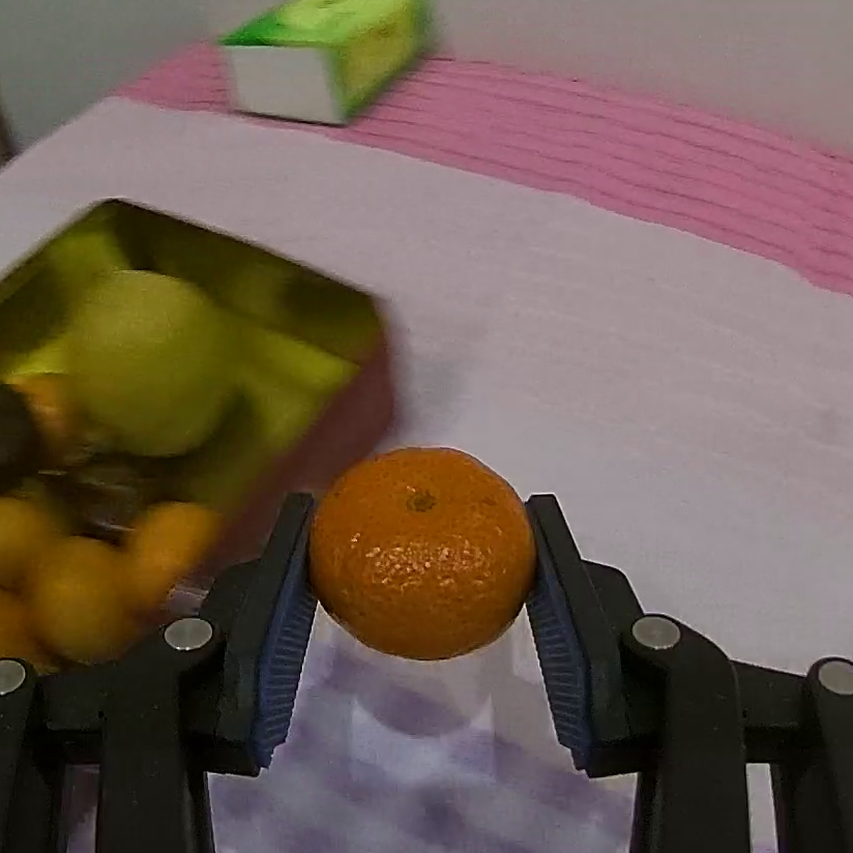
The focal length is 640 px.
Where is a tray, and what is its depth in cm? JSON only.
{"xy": [92, 456], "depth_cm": 20.6}
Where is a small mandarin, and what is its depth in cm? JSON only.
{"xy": [420, 554], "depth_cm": 8.9}
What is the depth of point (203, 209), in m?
0.341
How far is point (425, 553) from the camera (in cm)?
9.0
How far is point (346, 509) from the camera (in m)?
0.099
